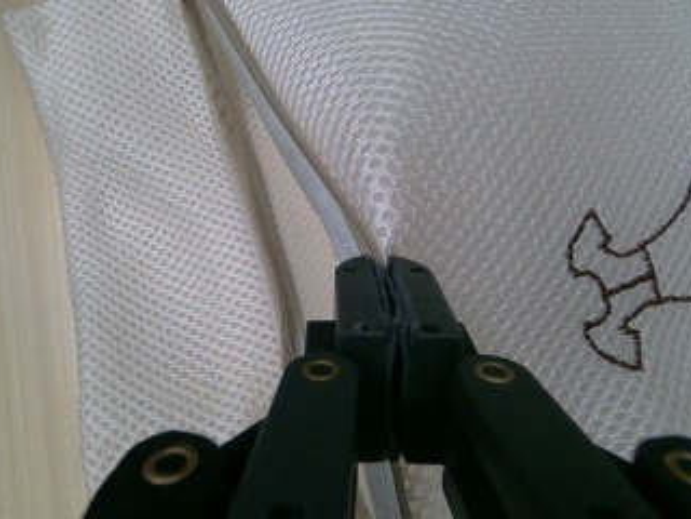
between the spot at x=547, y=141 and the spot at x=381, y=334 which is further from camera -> the spot at x=547, y=141
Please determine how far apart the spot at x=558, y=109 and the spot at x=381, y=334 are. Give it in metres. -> 0.105 meters
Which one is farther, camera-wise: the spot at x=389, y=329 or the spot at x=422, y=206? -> the spot at x=422, y=206
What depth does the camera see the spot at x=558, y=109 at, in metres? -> 0.143 meters
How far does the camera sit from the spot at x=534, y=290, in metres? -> 0.124 meters
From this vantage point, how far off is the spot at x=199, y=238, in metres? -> 0.157 meters
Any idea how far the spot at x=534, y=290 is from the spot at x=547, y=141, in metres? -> 0.045 meters
